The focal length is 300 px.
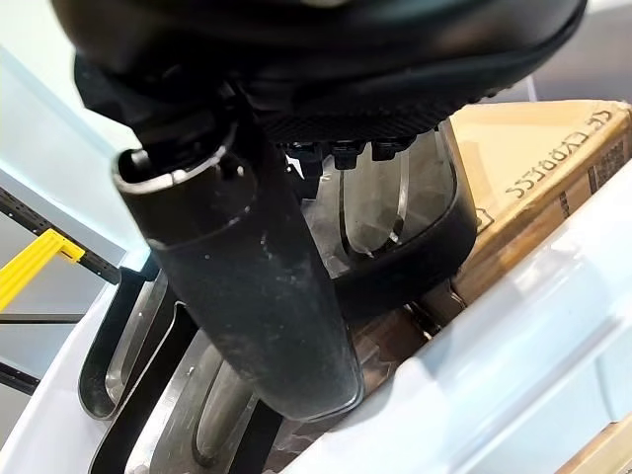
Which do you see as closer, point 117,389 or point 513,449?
point 513,449

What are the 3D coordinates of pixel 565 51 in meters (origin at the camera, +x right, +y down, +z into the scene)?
(0.145, -0.111, 0.170)

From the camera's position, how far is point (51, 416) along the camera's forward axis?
0.30 m

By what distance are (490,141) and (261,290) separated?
0.20 metres

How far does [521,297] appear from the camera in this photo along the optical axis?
3.61 inches

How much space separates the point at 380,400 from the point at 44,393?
398 millimetres

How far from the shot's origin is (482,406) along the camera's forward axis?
90 millimetres

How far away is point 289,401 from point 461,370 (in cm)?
5.2

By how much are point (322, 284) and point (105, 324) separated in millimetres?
420

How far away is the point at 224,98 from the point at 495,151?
0.20 metres

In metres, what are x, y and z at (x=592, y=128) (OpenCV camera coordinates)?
(0.150, -0.062, 0.159)

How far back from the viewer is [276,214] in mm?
61

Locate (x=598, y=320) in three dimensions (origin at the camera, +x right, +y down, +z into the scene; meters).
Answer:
(0.093, 0.025, 0.097)

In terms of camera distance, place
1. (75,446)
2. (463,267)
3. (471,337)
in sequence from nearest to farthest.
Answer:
(471,337), (463,267), (75,446)

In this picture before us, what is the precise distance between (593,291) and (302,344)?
3.61 inches

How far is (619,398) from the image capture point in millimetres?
140

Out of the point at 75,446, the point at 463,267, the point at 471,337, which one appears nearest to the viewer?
the point at 471,337

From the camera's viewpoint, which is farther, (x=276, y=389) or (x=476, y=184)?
(x=476, y=184)

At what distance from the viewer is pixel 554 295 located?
8.9cm

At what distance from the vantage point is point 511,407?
0.10 meters

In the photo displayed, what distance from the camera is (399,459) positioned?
0.283 feet

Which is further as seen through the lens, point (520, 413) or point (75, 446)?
point (75, 446)

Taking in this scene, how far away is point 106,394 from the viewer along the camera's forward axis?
1.063 feet
